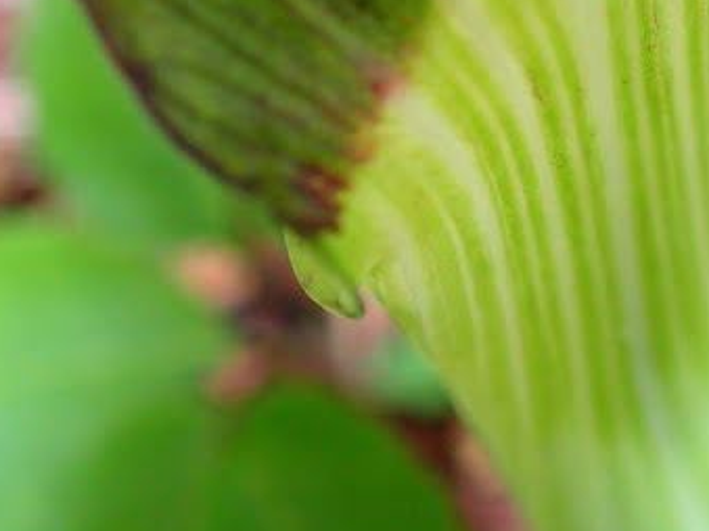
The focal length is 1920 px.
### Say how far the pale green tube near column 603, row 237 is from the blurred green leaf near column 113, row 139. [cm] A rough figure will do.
Straight line: 10 centimeters.

